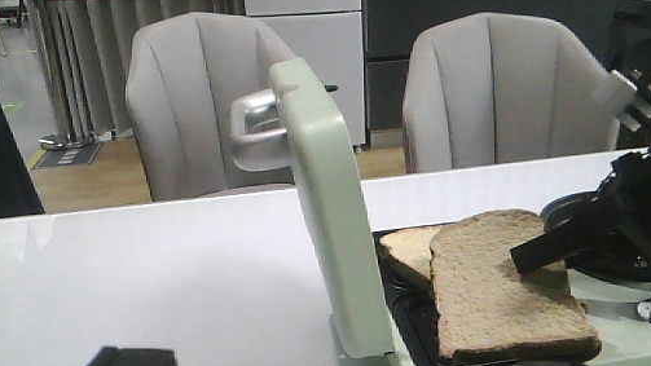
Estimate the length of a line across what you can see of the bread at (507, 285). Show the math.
Physical size ≈ 10.1 cm
Endpoints: (434, 294), (567, 279)
Size in pixels = √((567 - 434)² + (294 - 279)²) = 134 px
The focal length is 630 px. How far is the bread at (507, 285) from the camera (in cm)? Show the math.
Distance = focal length × physical size / size in pixels = 630 × 10.1 / 134 = 47.5 cm
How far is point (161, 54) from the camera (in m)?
1.601
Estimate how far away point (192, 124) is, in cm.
167.0
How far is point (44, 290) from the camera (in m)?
0.692
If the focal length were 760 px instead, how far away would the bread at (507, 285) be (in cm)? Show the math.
Distance = focal length × physical size / size in pixels = 760 × 10.1 / 134 = 57.3 cm
